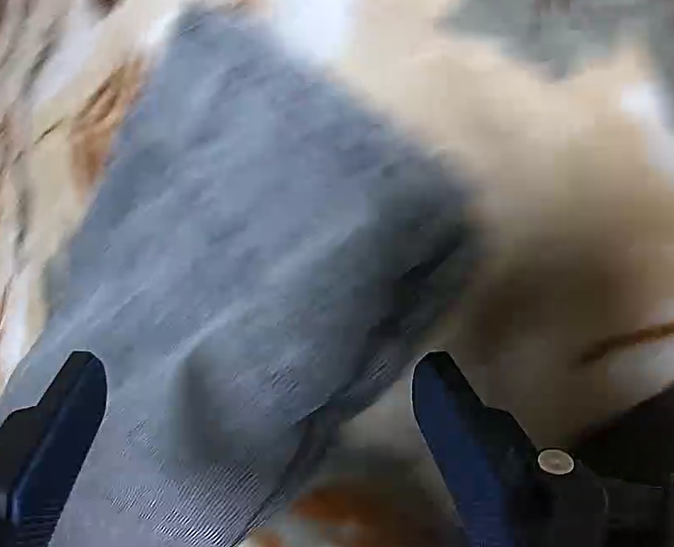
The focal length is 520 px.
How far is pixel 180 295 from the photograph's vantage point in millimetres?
186

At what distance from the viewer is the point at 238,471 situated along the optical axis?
6.59 inches

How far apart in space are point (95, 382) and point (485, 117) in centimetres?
11.4

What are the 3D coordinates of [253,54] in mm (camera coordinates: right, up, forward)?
(-28, 76, 165)

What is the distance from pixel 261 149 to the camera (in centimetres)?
16.3

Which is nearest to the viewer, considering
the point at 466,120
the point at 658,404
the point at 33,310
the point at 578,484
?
the point at 578,484

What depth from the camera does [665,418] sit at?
0.332 ft

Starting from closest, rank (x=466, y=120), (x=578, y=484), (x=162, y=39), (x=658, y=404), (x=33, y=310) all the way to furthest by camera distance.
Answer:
(x=578, y=484)
(x=658, y=404)
(x=466, y=120)
(x=162, y=39)
(x=33, y=310)

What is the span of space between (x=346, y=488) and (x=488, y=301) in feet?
0.252

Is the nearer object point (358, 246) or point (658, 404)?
point (658, 404)

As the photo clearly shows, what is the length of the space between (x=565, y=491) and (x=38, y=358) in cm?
28.2

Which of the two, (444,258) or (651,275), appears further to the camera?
(444,258)

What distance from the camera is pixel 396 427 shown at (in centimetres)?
14.9

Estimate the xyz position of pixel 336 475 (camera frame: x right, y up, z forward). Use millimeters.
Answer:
(1, -67, 162)

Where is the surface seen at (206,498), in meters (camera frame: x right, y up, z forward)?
(-0.045, -0.085, 0.176)

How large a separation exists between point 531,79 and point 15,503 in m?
0.142

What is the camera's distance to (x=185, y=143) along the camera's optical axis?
0.611ft

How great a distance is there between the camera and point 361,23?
0.483ft

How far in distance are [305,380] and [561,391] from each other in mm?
73

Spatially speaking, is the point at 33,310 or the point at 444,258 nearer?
the point at 444,258

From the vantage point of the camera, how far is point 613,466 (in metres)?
0.107

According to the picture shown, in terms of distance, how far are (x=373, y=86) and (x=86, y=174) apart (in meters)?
0.174

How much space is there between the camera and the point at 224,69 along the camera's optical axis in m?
0.172
